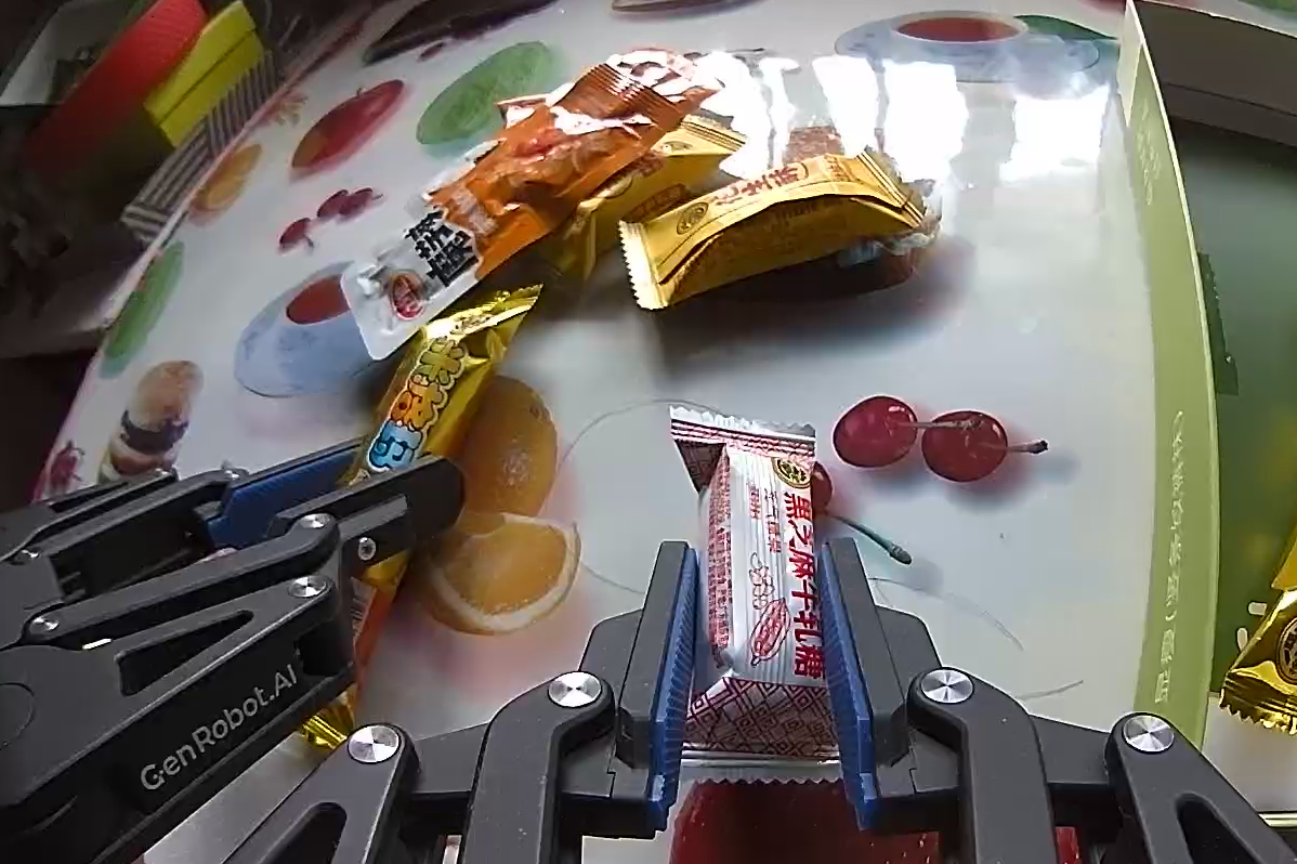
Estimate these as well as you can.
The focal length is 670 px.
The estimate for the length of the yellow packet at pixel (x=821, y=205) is 8.0 cm.
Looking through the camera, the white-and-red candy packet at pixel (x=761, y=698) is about 9.6 cm away.
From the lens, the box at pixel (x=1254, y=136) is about 17.7 cm away.
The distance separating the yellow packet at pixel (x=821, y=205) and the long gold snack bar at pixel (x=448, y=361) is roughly 10.5 cm.
